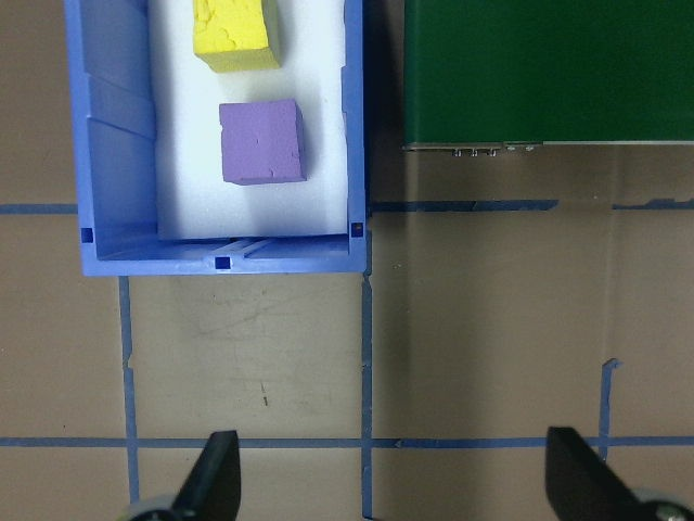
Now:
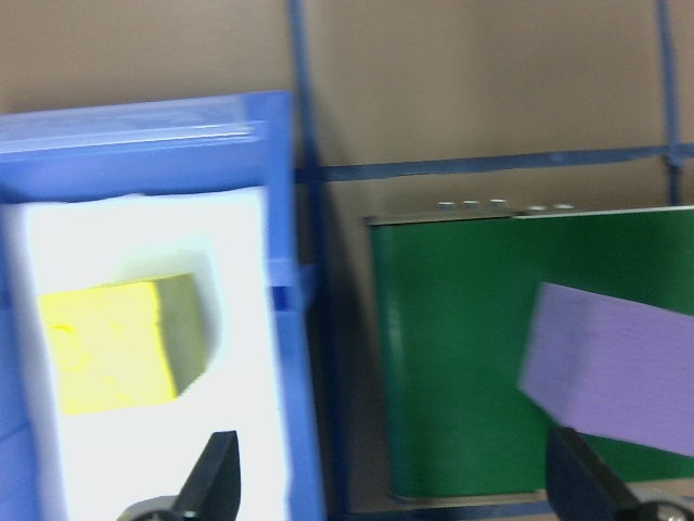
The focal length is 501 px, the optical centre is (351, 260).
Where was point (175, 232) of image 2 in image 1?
out of view
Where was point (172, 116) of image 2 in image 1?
out of view
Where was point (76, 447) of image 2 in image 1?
[187, 120]
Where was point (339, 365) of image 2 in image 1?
[373, 88]
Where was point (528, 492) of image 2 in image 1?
[501, 141]
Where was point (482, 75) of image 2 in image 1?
out of view
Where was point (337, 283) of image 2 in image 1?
[375, 26]
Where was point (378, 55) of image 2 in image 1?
out of view
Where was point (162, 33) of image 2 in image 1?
out of view
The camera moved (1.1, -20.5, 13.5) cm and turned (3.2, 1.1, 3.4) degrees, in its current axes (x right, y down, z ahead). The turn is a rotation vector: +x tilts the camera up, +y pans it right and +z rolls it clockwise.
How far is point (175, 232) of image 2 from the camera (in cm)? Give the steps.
Match in image 1: out of view, so can't triangulate
Depth: about 30.6 cm
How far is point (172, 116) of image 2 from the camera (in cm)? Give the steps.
Match in image 1: out of view, so can't triangulate
Depth: about 28.0 cm
